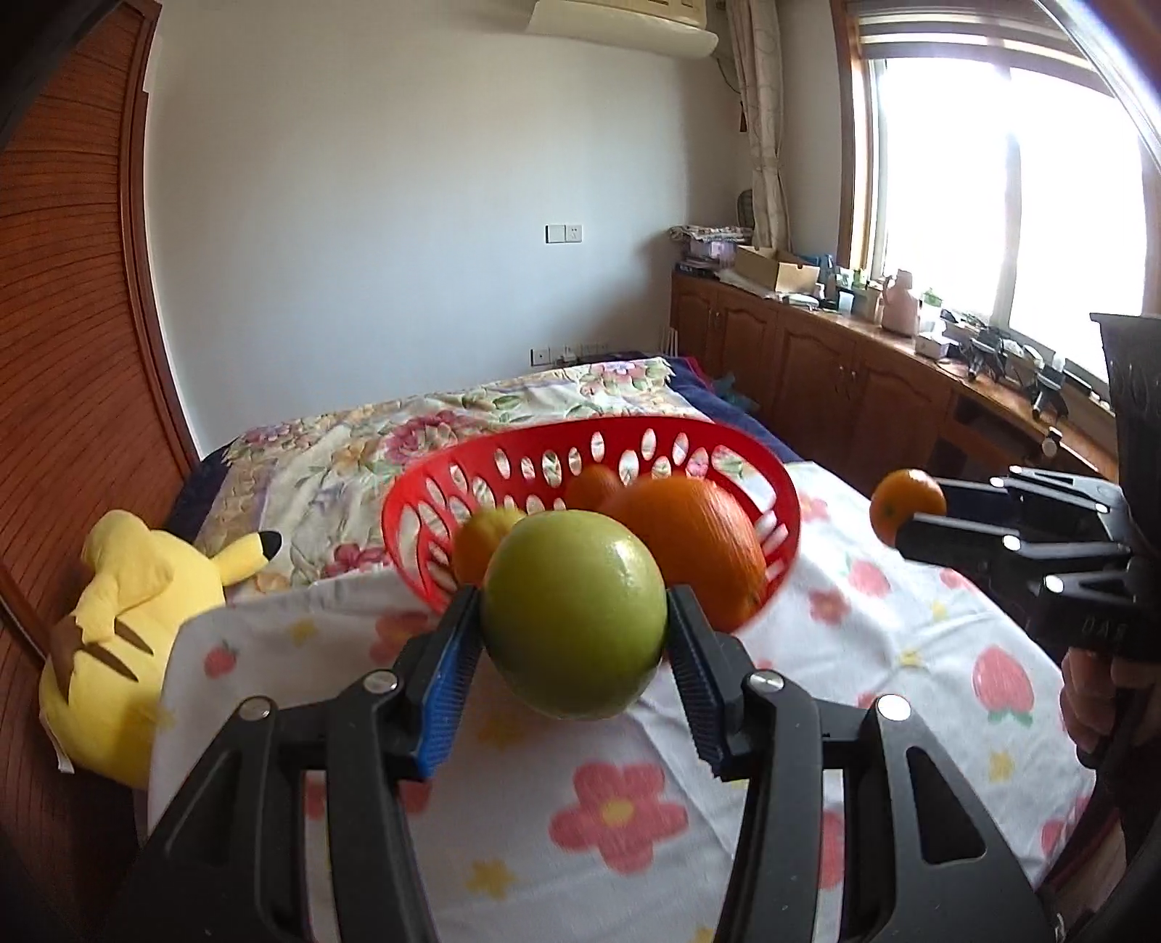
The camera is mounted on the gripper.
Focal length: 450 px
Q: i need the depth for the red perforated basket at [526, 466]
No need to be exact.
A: Around 36 centimetres.
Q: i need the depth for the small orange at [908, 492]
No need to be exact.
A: Around 14 centimetres.
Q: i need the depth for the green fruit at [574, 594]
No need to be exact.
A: Around 10 centimetres.
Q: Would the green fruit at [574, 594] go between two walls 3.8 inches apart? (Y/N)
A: Y
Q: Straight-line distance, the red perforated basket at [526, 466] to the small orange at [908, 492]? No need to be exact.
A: My estimate is 28 centimetres.
